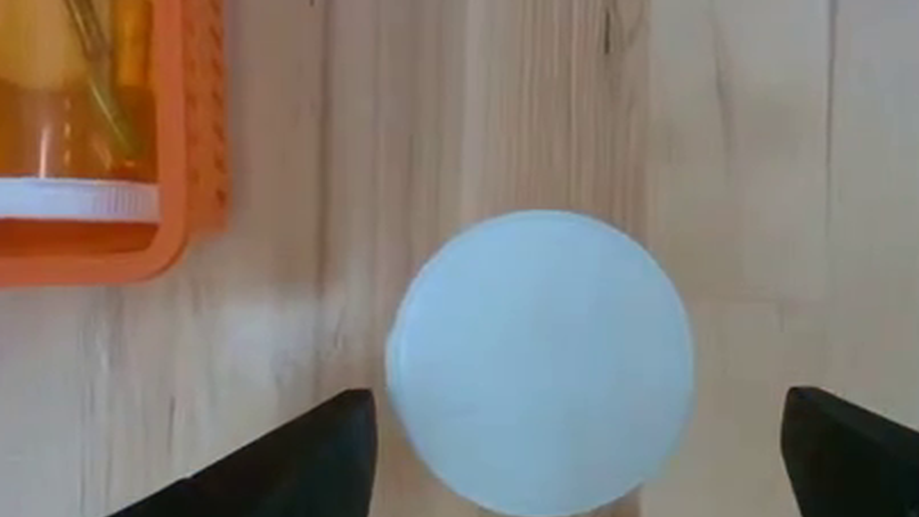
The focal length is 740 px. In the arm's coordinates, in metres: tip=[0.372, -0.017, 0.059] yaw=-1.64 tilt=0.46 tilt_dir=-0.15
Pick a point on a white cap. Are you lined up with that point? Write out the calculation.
White cap: at (539, 356)
Where the gripper would land: (589, 421)
Offset right in the image ≈ -0.007 m
Offset up in the image ≈ 0.010 m
Image right, in the arm's axes = (cos(yaw), sin(yaw)) = (cos(-1.64), sin(-1.64)) = (-0.069, -0.998)
Image up, in the arm's axes = (-sin(yaw), cos(yaw)) = (0.998, -0.069)
Move = offset right × image right + offset up × image up = -0.007 × (-0.069, -0.998) + 0.010 × (0.998, -0.069) = (0.010, 0.006) m
New position = tip + move = (0.372, -0.017) + (0.010, 0.006) = (0.382, -0.011) m
Distance to move = √(0.010² + 0.006²) = 0.012 m
Lined up (within 0.02 m)? 0.012 < 0.02, so yes
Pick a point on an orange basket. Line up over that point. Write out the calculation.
Orange basket: at (87, 260)
Where the gripper would land: (589, 421)
Offset right in the image ≈ -0.078 m
Offset up in the image ≈ 0.025 m
Image right, in the arm's axes = (cos(yaw), sin(yaw)) = (cos(-1.64), sin(-1.64)) = (-0.069, -0.998)
Image up, in the arm's axes = (-sin(yaw), cos(yaw)) = (0.998, -0.069)
Move = offset right × image right + offset up × image up = -0.078 × (-0.069, -0.998) + 0.025 × (0.998, -0.069) = (0.030, 0.076) m
New position = tip + move = (0.372, -0.017) + (0.030, 0.076) = (0.402, 0.059) m
Distance to move = √(0.030² + 0.076²) = 0.082 m
Lined up before the move (within 0.02 m)? 0.082 ≥ 0.02, so no
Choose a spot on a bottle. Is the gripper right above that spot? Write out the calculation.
Bottle: at (55, 142)
Where the gripper would land: (589, 421)
Offset right in the image ≈ -0.098 m
Offset up in the image ≈ 0.050 m
Image right, in the arm's axes = (cos(yaw), sin(yaw)) = (cos(-1.64), sin(-1.64)) = (-0.069, -0.998)
Image up, in the arm's axes = (-sin(yaw), cos(yaw)) = (0.998, -0.069)
Move = offset right × image right + offset up × image up = -0.098 × (-0.069, -0.998) + 0.050 × (0.998, -0.069) = (0.057, 0.094) m
New position = tip + move = (0.372, -0.017) + (0.057, 0.094) = (0.429, 0.077) m
Distance to move = √(0.057² + 0.094²) = 0.110 m
Lined up (within 0.02 m)? 0.110 ≥ 0.02, so no
